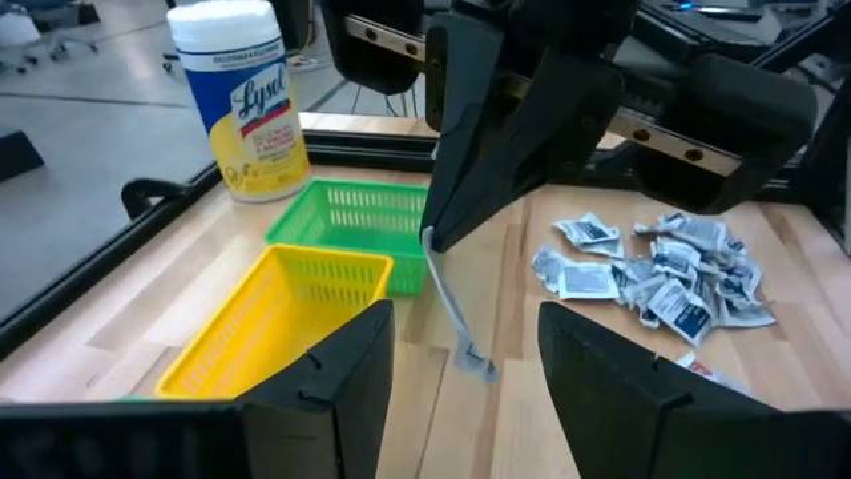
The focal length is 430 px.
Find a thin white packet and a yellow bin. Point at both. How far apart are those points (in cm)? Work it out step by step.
Thin white packet: at (674, 304), depth ≈ 35.3 cm
Yellow bin: at (309, 286), depth ≈ 38.3 cm
Difference across the image ≈ 30.9 cm
Depth difference = 38.3 - 35.3 = 3.0 cm
Total distance = √(difference across the image² + depth difference²) = √(30.9² + 3.0²) = 31.0 cm
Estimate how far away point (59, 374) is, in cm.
33.8
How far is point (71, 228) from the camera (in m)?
2.052
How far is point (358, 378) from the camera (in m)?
0.071
